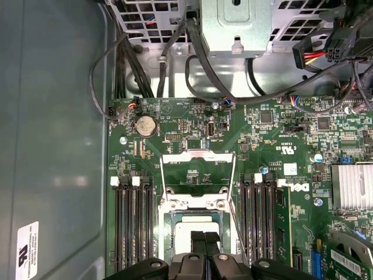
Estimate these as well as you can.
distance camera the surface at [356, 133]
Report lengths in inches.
Approximately 9.1in.
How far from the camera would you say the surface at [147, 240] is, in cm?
Approximately 22.6cm.
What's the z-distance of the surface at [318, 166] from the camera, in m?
Approximately 0.226m.
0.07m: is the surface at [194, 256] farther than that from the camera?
Yes.
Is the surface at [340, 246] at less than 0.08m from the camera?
No.
